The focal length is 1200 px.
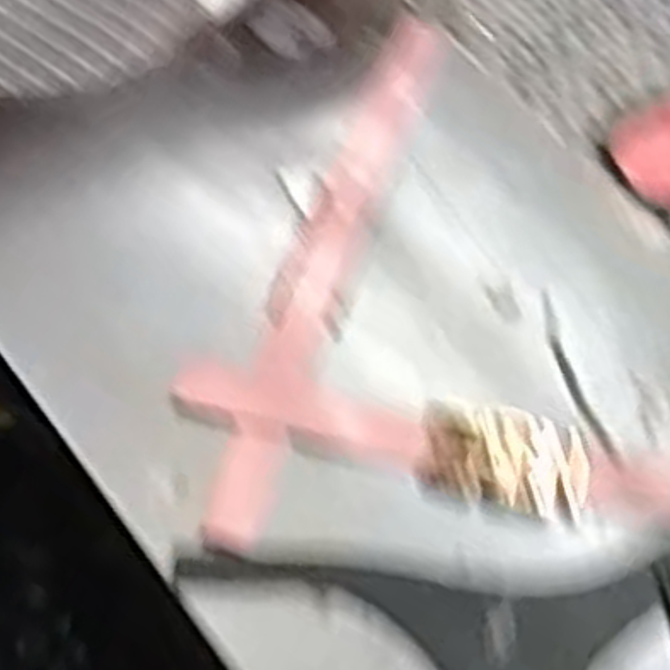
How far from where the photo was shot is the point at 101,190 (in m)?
0.510

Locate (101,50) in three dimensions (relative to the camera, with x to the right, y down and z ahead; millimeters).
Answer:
(-105, -128, 532)

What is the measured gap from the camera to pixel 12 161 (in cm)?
51.0

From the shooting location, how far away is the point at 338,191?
51.2 cm

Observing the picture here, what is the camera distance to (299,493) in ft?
1.479

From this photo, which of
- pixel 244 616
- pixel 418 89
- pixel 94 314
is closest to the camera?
pixel 244 616

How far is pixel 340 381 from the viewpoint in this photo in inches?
18.68

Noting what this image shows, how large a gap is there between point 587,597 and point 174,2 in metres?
0.318

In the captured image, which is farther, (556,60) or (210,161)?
(556,60)

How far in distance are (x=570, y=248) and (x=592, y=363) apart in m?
0.053

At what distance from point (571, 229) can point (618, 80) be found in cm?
11.0

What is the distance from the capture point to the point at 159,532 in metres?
0.439

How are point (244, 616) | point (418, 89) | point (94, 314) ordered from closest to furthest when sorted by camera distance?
point (244, 616), point (94, 314), point (418, 89)

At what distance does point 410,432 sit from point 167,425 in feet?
0.305

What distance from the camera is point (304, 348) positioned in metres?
0.481

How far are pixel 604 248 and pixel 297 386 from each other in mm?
142

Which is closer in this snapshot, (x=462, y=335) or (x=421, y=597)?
(x=421, y=597)

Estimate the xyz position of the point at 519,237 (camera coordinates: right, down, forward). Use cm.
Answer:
(7.7, -4.1, 50.2)

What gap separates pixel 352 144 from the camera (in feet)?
1.713

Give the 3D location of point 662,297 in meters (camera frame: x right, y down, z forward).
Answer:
(0.134, -0.016, 0.490)

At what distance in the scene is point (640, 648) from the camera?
0.430m

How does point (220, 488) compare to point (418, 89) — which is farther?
point (418, 89)

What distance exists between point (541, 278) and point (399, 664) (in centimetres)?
16.7
